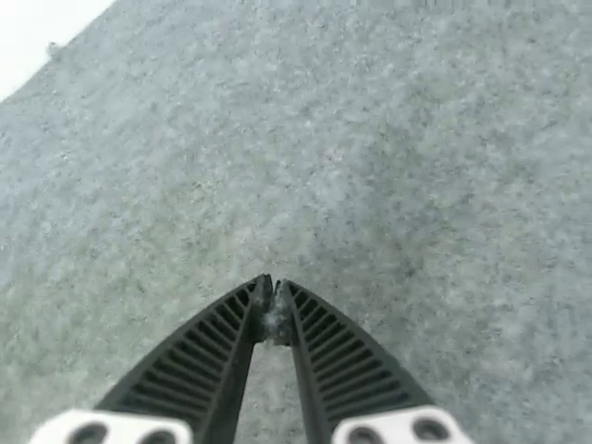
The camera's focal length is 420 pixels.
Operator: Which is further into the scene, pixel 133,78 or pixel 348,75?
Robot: Pixel 133,78.
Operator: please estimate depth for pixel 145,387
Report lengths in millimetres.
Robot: 86mm.
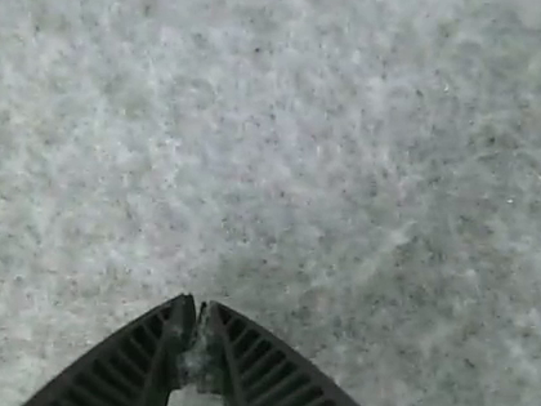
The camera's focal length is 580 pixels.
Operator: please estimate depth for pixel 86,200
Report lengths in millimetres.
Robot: 132mm.
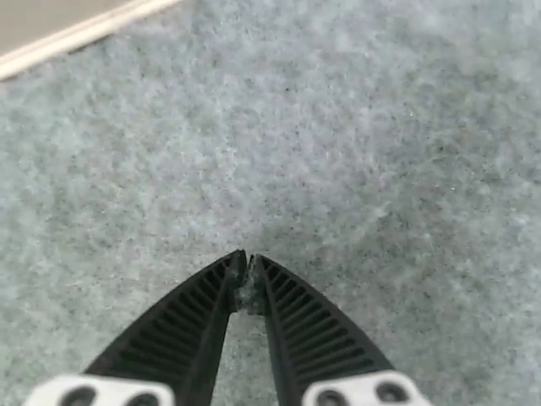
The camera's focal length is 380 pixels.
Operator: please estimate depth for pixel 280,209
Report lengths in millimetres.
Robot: 135mm.
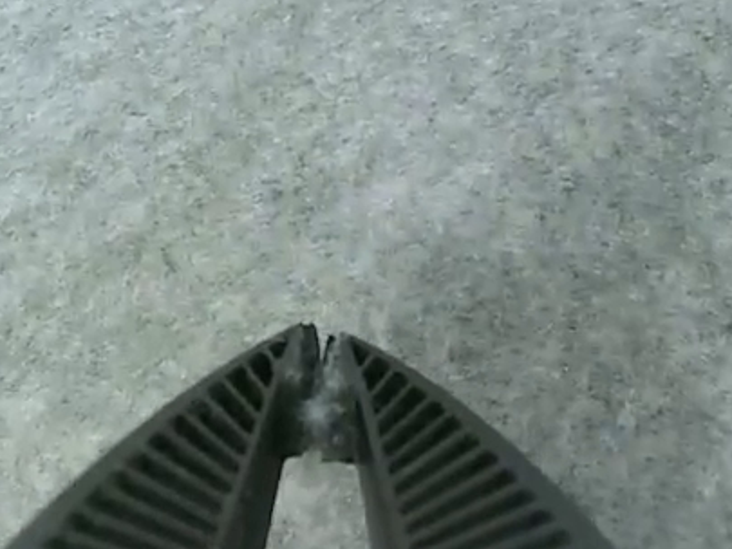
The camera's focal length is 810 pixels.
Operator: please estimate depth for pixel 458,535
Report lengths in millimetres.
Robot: 93mm.
